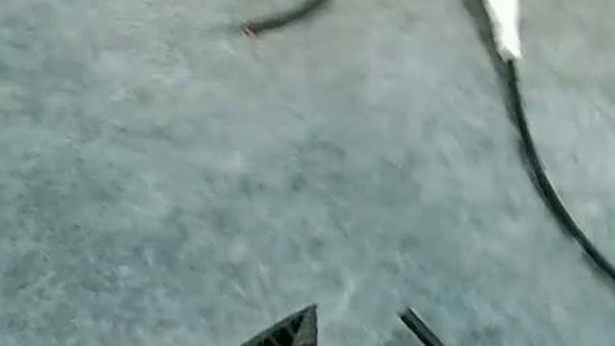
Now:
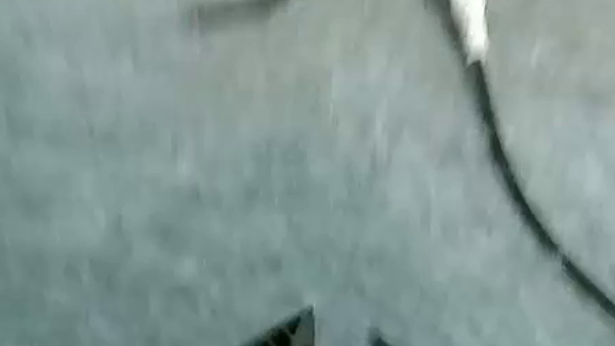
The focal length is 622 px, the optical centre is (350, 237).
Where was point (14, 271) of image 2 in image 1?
[89, 252]
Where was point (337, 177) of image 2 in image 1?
[373, 168]
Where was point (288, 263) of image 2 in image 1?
[328, 246]
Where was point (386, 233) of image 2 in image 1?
[417, 219]
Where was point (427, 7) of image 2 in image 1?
[458, 9]
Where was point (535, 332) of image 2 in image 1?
[555, 311]
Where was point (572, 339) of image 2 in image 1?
[590, 317]
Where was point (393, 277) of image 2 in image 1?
[423, 259]
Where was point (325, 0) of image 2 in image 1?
[363, 4]
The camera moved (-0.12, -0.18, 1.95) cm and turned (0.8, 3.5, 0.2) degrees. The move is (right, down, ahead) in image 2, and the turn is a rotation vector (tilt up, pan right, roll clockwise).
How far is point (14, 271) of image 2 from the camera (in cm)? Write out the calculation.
Same point in image 1: (89, 252)
Lens distortion: small
With the camera's turn undone = (89, 252) rotated by (-0.8, -3.5, -0.2) degrees = (43, 262)
Disparity in x = 43 - 14 = 29 px
Pixels from centre = 43 - 350 = -307 px
Depth = (focal length · move right - pixels from centre · move ahead) / disparity = (622 · (-0.12) - (-307) · 1.95) / 29 = (-74.64 - (-598.65)) / 29 = 524.01 / 29 = 18.1 cm
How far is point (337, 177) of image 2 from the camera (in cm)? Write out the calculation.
Same point in image 1: (373, 168)
Lens distortion: small
With the camera's turn undone = (373, 168) rotated by (-0.8, -3.5, -0.2) degrees = (335, 177)
Disparity in x = 335 - 337 = -2 px, too small to triangulate
Estimated depth ≈ 20.1 cm
